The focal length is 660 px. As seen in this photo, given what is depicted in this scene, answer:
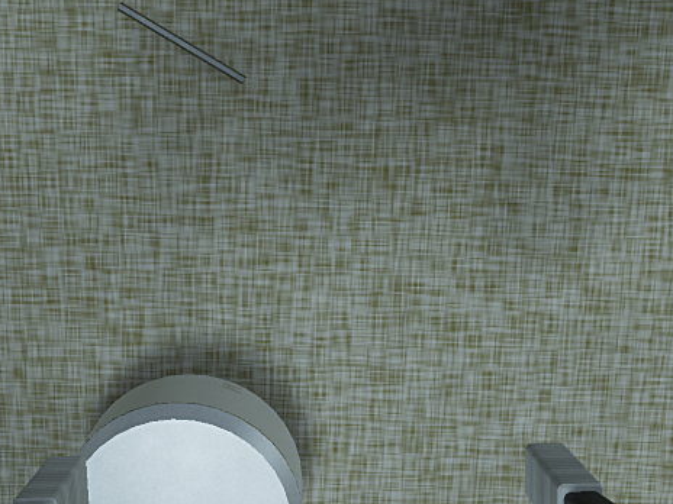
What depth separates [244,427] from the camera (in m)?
0.224

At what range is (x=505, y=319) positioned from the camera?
25.7 cm

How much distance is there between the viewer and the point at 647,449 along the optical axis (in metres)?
0.271

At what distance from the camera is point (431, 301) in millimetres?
254

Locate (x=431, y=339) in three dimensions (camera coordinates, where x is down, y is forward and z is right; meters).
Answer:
(0.033, 0.257, 0.036)

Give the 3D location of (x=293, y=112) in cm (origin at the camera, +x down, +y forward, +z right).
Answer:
(-5.1, 23.7, -1.6)

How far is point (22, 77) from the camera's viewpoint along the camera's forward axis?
0.228 metres

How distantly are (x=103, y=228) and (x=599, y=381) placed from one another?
19.9 cm

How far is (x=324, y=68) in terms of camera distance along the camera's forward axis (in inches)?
9.25

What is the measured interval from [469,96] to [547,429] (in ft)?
0.436

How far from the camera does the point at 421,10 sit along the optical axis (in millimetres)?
234

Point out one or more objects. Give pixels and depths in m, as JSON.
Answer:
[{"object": "can", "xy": [190, 478], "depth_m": 0.223}]

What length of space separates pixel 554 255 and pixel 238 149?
0.410 ft

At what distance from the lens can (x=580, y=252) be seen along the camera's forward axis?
0.255m

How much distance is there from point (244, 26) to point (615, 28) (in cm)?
13.3
